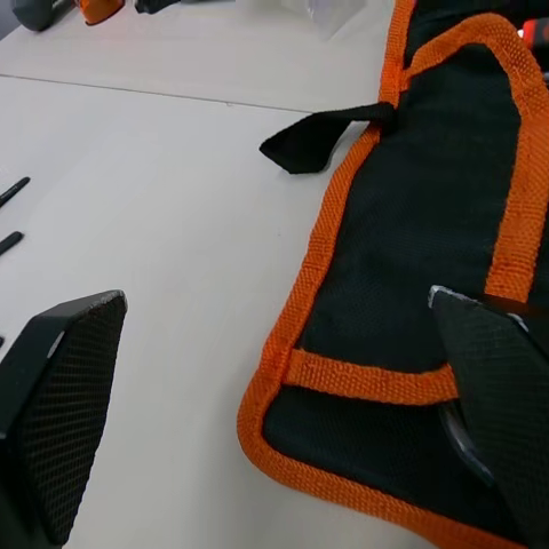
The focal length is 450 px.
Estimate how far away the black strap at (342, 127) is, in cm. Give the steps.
Actual size ≈ 5.0 cm
Opposite edges: (276, 164), (388, 103)
Size in the image = √((388 − 276)² + (164 − 103)²) = 128 px
Distance = focal length × actual size / size in the image = 450 × 5.0 / 128 = 17.6 cm
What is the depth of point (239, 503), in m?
0.12
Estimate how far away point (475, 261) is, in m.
0.12
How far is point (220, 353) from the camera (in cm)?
15.0
